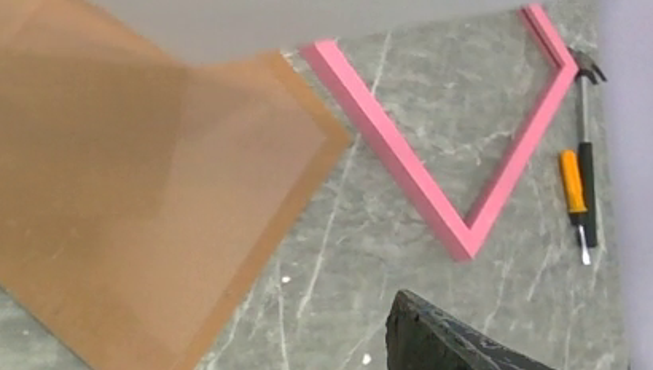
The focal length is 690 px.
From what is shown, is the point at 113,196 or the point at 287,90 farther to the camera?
the point at 287,90

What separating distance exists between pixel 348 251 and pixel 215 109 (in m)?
0.171

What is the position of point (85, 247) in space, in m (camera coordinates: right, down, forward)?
(-0.162, 0.042, 0.443)

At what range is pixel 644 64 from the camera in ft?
3.201

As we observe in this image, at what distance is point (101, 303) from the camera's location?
1.452 feet

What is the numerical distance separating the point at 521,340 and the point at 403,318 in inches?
25.44

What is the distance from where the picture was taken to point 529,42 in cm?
86.6

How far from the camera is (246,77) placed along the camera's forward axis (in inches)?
22.30

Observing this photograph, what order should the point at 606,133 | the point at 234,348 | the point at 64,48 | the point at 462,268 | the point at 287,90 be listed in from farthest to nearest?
the point at 606,133 > the point at 462,268 > the point at 287,90 > the point at 234,348 > the point at 64,48

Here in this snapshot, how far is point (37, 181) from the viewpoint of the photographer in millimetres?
430

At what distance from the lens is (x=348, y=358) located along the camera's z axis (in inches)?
22.92

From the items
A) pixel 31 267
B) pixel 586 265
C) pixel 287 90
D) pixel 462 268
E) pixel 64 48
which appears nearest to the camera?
pixel 31 267

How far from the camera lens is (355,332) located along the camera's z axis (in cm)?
59.4

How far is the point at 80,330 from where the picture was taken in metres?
0.430

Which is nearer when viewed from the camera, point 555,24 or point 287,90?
point 287,90

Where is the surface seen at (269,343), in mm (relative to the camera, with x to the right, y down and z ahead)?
(-45, 124, 533)

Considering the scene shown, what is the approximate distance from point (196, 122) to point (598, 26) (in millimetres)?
671

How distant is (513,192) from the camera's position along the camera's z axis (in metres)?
0.784

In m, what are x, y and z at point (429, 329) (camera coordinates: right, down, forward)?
(0.017, 0.025, 0.122)

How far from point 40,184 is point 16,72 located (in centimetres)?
7.7

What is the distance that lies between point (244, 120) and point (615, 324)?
555mm

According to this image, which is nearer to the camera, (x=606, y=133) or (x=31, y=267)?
(x=31, y=267)

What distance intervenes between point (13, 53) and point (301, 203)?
0.257m
